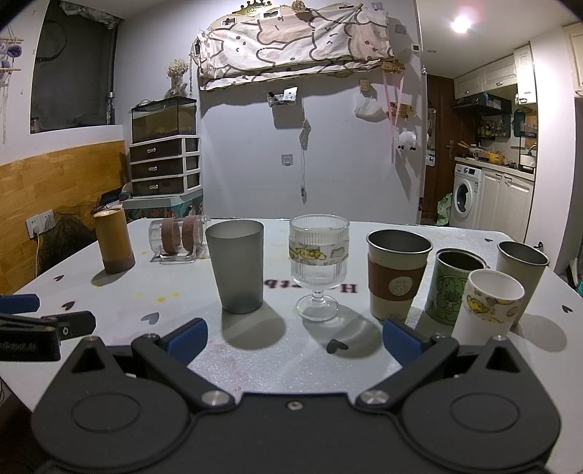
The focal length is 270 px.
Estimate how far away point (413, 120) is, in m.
1.09
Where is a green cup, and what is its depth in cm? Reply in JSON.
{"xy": [444, 300], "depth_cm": 31.1}
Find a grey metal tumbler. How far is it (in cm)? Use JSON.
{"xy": [235, 242], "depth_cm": 31.0}
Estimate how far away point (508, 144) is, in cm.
213.0
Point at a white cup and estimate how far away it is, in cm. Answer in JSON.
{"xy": [503, 303], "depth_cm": 18.3}
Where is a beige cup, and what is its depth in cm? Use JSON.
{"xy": [397, 254], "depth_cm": 28.5}
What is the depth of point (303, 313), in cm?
35.4
